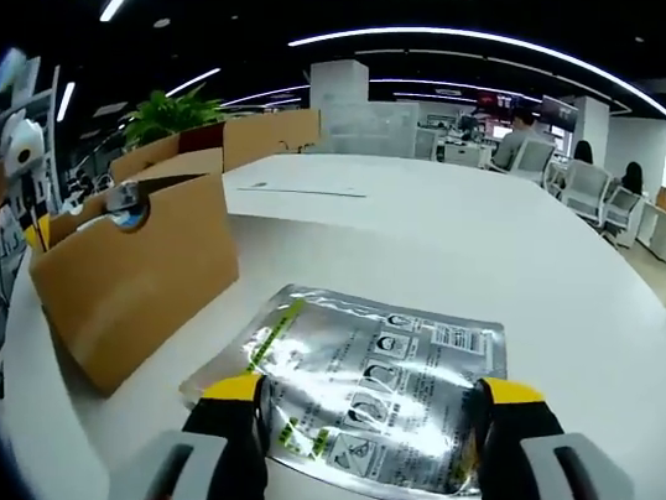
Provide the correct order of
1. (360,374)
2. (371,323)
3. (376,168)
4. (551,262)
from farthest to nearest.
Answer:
1. (376,168)
2. (551,262)
3. (371,323)
4. (360,374)

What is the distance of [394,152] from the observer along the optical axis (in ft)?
3.28

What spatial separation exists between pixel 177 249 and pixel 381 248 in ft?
0.61

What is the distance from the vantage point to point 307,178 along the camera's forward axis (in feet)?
1.88

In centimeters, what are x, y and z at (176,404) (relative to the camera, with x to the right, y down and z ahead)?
(-9.0, 8.2, 10.6)

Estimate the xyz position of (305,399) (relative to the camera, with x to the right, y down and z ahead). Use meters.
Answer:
(-0.015, 0.072, 0.112)

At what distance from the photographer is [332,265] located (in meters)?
0.23

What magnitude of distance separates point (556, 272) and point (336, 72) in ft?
18.45

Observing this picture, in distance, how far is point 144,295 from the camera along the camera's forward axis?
12.9cm

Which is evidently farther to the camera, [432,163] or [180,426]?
[432,163]

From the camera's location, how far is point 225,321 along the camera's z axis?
168 mm

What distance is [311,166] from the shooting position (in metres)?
0.74

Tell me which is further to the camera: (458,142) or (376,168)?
(458,142)

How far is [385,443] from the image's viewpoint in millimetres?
88

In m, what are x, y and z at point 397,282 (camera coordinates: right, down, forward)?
(0.051, 0.026, 0.201)

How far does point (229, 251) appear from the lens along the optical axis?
0.650 feet

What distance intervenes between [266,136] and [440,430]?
241 millimetres

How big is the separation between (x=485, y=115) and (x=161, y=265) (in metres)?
3.49

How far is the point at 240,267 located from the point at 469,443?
8.76 inches

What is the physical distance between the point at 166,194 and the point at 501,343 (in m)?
0.23

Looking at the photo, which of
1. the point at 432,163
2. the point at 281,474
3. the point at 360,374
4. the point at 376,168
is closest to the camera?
the point at 281,474

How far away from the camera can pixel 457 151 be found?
2450 millimetres

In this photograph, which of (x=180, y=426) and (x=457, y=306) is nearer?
(x=180, y=426)
